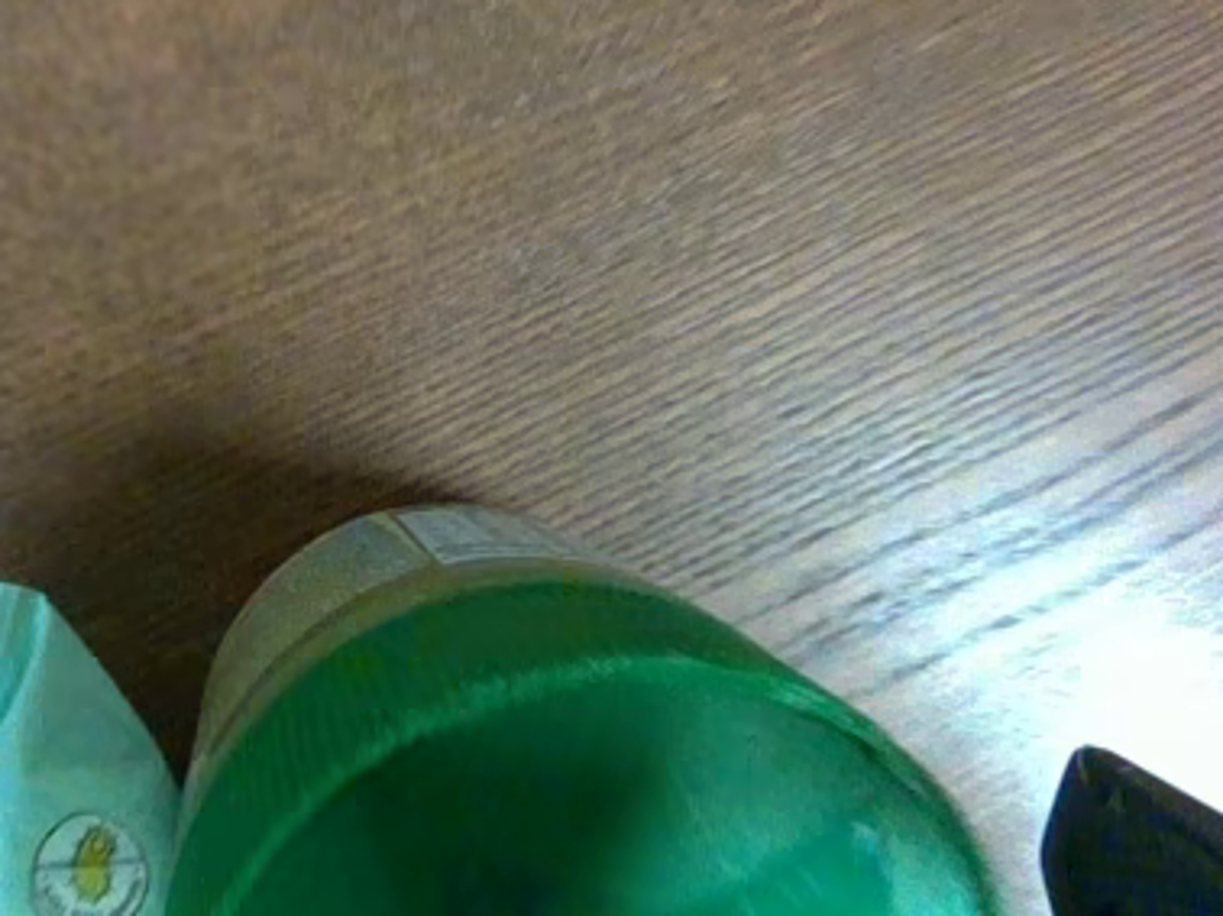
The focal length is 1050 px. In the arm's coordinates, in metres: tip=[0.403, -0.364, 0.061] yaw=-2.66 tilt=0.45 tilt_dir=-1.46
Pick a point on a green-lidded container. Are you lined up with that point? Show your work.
Green-lidded container: at (558, 833)
Spot straight below the gripper: (453, 837)
Gap right in the image ≈ 0.005 m
Gap up in the image ≈ 0.008 m
Image right, in the arm's axes = (cos(yaw), sin(yaw)) = (cos(-2.66), sin(-2.66)) = (-0.886, -0.463)
Image up, in the arm's axes = (-sin(yaw), cos(yaw)) = (0.463, -0.886)
Move = gap right × image right + gap up × image up = 0.005 × (-0.886, -0.463) + 0.008 × (0.463, -0.886) = (-0.001, -0.009) m
New position = tip + move = (0.403, -0.364) + (-0.001, -0.009) = (0.402, -0.373) m
Distance to move = √((-0.001)² + (-0.009)²) = 0.009 m
Lined up (within 0.02 m)? 0.009 < 0.02, so yes
